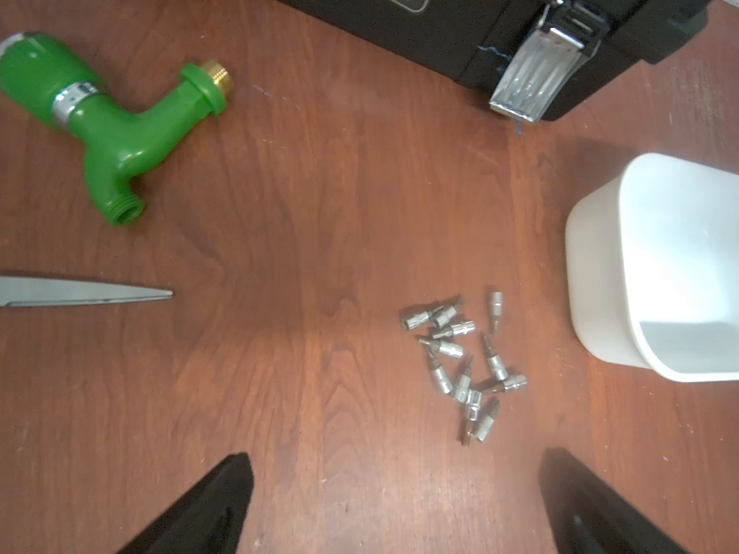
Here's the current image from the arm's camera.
toward the green pipe fitting at (41, 74), the camera-relative depth direction for the white storage box at (690, 273): closer
best vertical move in the frame to get closer to the green pipe fitting at (41, 74): up
In image terms, the vertical direction the white storage box at (690, 273) must move to reach the green pipe fitting at (41, 74) is up.
Increasing the gripper's distance from the green pipe fitting at (41, 74) requires a lateral move to the right.
Horizontal side of the white storage box at (690, 273) where the fingertips appear: left
